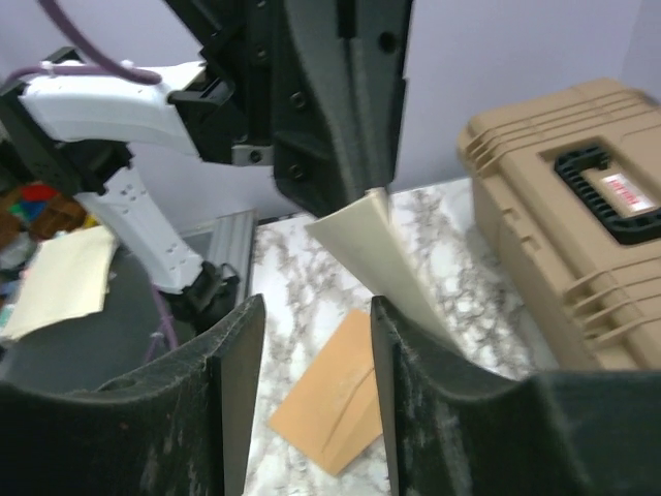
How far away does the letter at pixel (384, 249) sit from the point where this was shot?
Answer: The depth is 127 mm.
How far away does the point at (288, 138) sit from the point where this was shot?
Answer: The depth is 174 mm.
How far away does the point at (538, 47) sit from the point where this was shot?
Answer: The depth is 688 mm.
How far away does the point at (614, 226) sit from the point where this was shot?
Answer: The depth is 393 mm.
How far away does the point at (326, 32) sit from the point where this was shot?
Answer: The depth is 143 mm.
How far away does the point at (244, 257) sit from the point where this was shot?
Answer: The depth is 813 mm.
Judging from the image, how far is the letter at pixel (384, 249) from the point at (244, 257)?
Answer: Just about 714 mm.
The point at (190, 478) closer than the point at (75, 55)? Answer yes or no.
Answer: yes
